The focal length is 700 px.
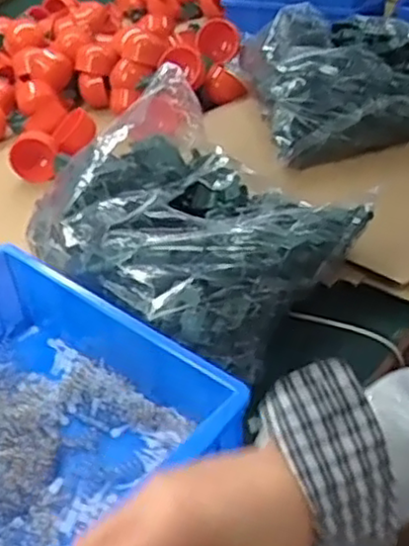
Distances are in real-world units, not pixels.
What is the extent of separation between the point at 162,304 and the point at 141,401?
3.17 inches

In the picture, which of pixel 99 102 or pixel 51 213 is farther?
pixel 99 102

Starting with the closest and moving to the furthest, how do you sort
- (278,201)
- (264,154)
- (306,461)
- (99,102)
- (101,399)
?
(306,461), (101,399), (278,201), (264,154), (99,102)

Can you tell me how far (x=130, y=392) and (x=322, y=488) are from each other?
10.98 inches

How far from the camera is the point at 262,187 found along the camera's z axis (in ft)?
2.402

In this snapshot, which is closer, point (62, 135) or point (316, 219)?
point (316, 219)

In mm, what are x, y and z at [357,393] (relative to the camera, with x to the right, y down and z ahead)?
(73, 58, 338)

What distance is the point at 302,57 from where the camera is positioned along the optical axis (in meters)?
0.866

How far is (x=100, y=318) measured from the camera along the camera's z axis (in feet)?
1.864

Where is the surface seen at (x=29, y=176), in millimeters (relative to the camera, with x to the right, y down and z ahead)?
(-233, -128, 929)

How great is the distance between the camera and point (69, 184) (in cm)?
68.5

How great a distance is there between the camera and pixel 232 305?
56.4cm

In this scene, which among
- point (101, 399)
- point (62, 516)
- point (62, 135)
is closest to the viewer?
point (62, 516)

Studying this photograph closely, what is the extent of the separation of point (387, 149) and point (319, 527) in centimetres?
60.3

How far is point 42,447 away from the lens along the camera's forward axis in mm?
535

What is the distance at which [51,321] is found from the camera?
65.5cm

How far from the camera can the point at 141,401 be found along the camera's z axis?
0.568m

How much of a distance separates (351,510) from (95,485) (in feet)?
0.799

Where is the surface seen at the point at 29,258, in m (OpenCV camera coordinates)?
(-0.154, -0.013, 0.613)

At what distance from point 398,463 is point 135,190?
0.393m

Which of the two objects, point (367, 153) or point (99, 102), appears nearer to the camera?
point (367, 153)

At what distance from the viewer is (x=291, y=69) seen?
0.856m

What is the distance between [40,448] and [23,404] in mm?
48
